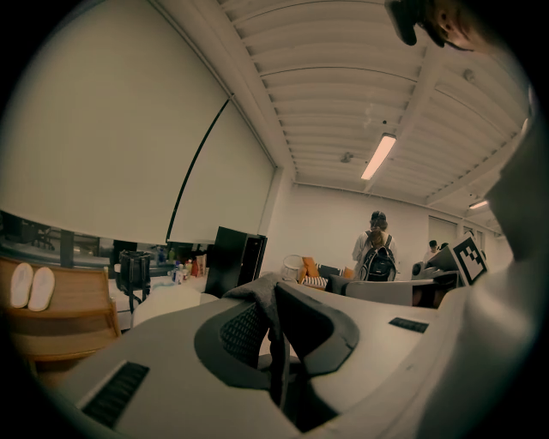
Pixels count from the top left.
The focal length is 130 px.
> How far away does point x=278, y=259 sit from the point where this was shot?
Maybe 3.31 metres.
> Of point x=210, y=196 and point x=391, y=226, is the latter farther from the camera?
Yes
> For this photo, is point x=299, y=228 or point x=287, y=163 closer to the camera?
It looks like point x=287, y=163 is nearer.
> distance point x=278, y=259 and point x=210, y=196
Close to 2.49 metres.
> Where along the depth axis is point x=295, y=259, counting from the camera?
Looks like 3.12 metres.
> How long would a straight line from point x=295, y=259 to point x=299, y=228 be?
Roughly 0.81 metres.
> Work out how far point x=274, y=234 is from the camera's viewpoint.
Roughly 2.96 metres from the viewpoint.
